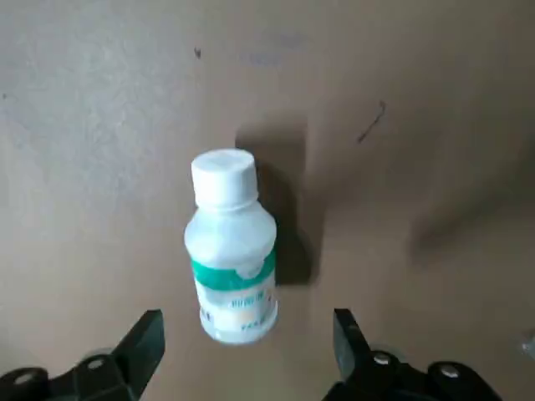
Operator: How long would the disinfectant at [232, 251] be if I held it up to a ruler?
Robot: Around 4.1 inches.
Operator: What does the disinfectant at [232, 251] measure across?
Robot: Around 1.7 inches.
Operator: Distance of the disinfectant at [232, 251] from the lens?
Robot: Around 5.8 inches.
